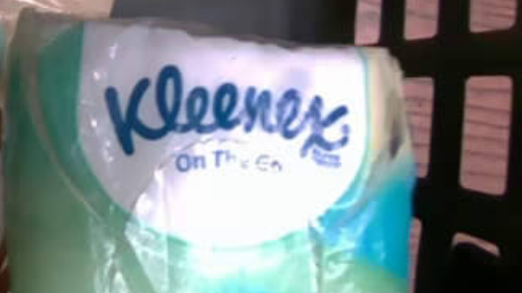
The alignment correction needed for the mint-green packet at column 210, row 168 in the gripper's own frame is 0.003 m to the right and 0.036 m up.
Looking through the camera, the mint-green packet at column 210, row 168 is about 0.061 m away.
